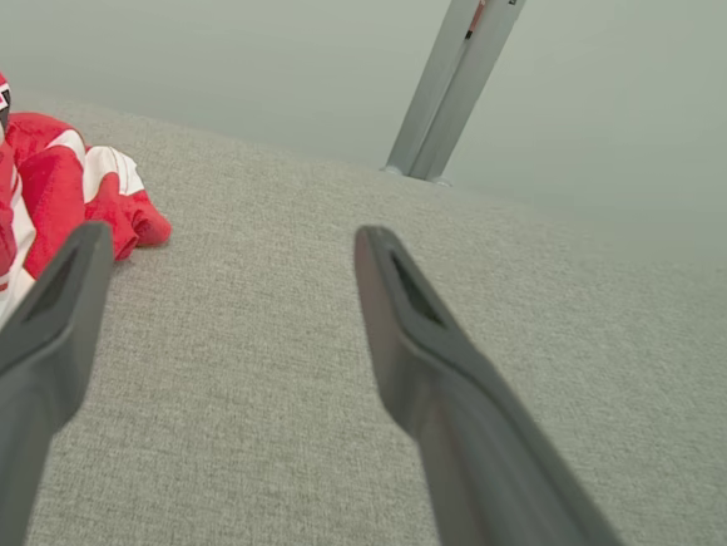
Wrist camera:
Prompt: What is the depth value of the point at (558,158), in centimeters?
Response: 83.0 centimeters

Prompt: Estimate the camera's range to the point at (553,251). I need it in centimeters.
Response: 45.3 centimeters

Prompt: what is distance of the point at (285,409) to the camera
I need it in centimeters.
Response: 25.5 centimeters

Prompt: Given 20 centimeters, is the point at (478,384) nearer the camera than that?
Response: yes

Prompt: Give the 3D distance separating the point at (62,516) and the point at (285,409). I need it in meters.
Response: 0.095 meters

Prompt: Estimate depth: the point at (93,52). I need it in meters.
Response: 0.661 meters

